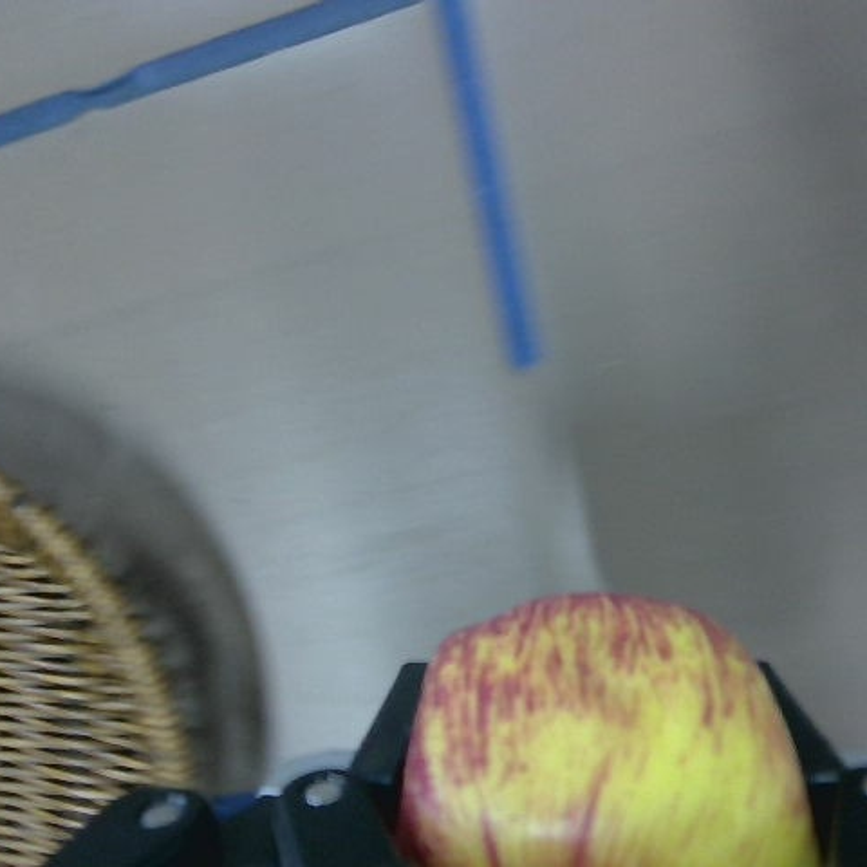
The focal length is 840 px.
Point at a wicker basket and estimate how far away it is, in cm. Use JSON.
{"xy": [49, 714], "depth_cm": 28.7}
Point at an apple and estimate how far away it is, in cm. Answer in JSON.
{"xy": [598, 730], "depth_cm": 10.4}
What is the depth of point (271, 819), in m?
0.114
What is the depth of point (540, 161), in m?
0.256
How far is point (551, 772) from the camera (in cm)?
10.2
